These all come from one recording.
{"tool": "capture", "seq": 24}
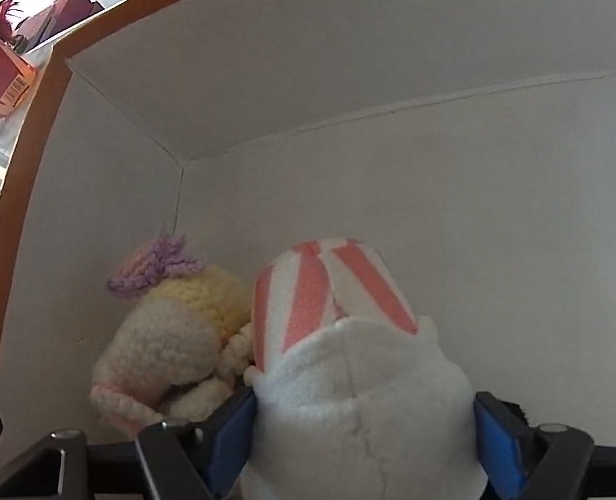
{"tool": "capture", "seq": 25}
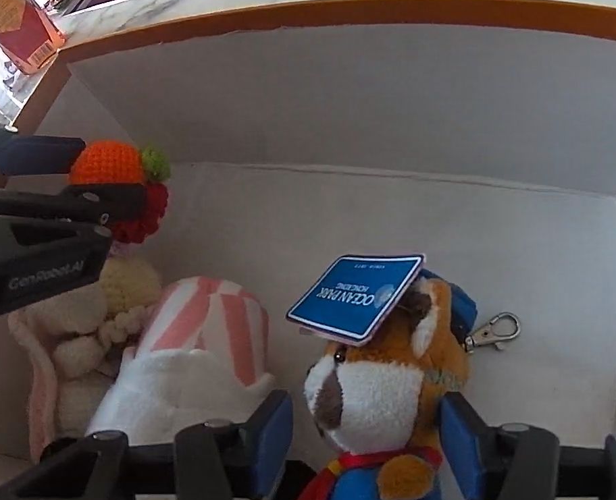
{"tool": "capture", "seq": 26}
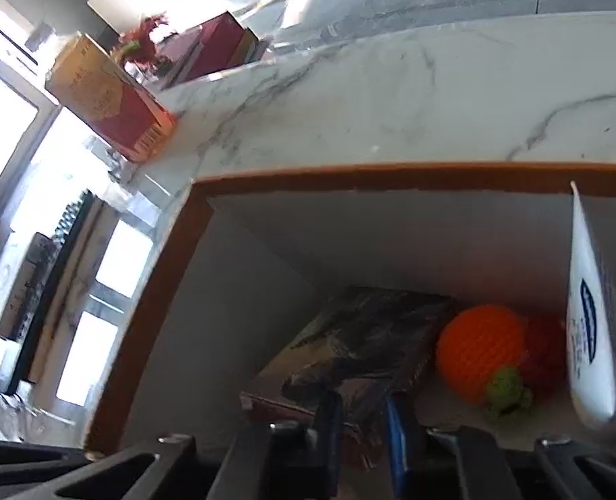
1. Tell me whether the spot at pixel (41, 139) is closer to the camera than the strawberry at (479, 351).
No.
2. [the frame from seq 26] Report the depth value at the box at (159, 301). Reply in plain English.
The distance between the lens and the box at (159, 301) is 7.6 inches.
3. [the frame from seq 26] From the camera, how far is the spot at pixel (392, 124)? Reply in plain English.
From where the picture was taken, the spot at pixel (392, 124) is about 12.9 inches away.
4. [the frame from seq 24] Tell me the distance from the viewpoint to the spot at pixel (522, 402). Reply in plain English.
The spot at pixel (522, 402) sits 6.8 inches from the camera.
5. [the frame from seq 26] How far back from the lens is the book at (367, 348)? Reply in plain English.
Along the camera's viewing axis, the book at (367, 348) is 8.0 inches out.
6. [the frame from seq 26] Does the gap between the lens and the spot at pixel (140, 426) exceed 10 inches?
No.
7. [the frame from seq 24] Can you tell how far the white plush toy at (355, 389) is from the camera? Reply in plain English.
The distance from the camera to the white plush toy at (355, 389) is 4.6 inches.
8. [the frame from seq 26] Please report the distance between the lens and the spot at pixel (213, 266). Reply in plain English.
The distance between the lens and the spot at pixel (213, 266) is 8.4 inches.
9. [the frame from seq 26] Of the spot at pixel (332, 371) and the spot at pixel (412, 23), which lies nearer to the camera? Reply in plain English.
Comparing how far the spot at pixel (332, 371) and the spot at pixel (412, 23) are from the camera, the nearer is the spot at pixel (332, 371).
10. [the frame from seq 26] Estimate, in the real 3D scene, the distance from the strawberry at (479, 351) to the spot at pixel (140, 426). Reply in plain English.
The estimated distance from the spot at pixel (140, 426) to the strawberry at (479, 351) is 5.3 inches.
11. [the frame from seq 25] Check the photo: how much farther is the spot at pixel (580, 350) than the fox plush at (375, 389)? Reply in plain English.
The range offset of the spot at pixel (580, 350) beyond the fox plush at (375, 389) is 1.8 inches.
